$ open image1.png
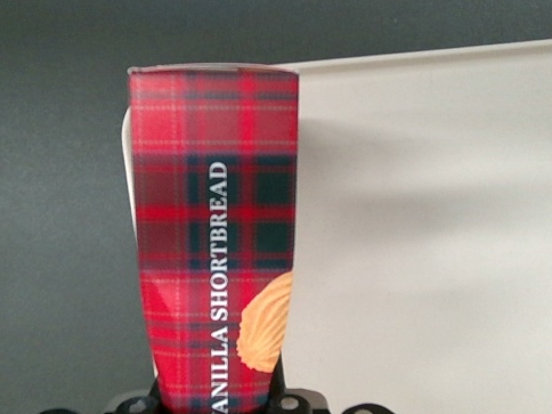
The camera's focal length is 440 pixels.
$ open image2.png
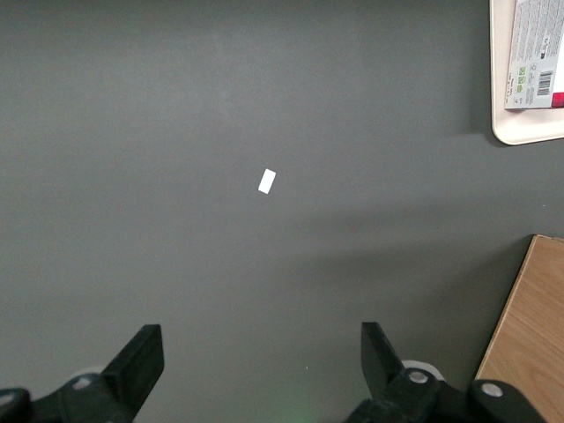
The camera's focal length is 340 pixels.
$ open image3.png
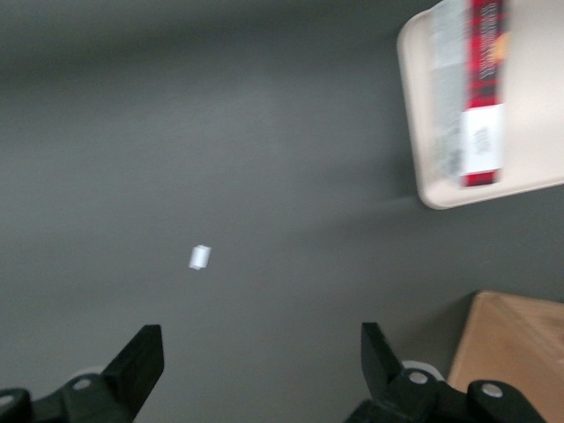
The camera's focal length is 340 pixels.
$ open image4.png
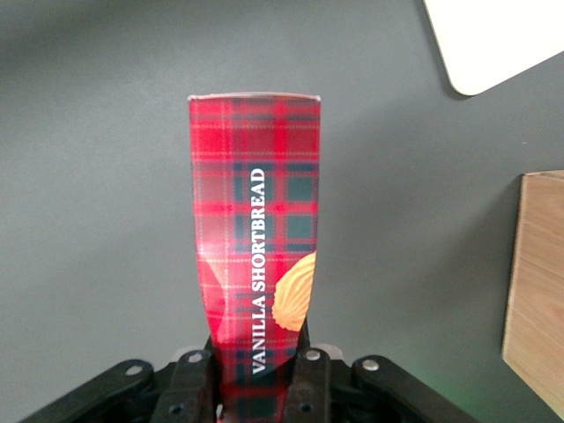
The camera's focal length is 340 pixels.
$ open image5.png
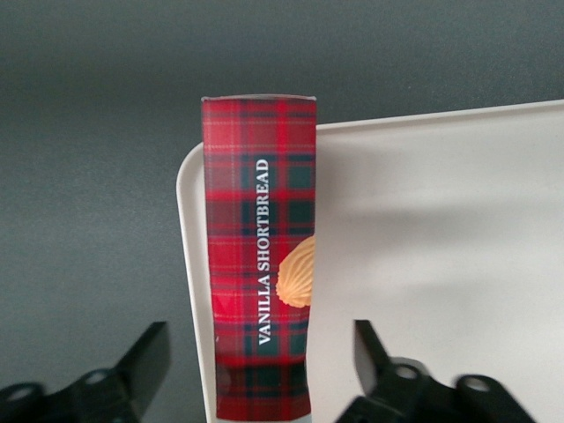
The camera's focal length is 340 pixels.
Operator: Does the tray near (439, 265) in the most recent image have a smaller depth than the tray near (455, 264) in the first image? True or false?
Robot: True
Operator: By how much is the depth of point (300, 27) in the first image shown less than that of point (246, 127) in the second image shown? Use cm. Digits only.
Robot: 27.9
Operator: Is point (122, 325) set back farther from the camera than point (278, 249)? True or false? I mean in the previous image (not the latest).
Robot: True
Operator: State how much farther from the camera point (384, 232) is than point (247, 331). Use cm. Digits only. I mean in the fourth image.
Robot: 44.0
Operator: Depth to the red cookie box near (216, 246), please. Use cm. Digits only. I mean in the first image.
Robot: 11.2
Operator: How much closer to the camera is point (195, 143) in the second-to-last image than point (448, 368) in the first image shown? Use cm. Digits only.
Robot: 18.1
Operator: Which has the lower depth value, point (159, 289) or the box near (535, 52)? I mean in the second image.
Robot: box near (535, 52)
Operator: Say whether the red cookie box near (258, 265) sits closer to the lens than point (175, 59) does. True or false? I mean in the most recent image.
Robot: True
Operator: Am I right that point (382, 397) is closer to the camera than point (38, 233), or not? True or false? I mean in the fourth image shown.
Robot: True
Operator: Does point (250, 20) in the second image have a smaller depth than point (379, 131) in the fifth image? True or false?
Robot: False
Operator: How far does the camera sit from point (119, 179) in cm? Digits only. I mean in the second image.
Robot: 56.4
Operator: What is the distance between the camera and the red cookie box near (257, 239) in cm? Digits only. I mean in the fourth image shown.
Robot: 11.2
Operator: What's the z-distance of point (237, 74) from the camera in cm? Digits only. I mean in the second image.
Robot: 52.0
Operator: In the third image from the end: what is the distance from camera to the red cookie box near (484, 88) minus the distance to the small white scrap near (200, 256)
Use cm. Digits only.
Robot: -18.4
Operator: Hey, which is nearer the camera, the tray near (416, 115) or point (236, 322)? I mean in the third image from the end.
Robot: tray near (416, 115)
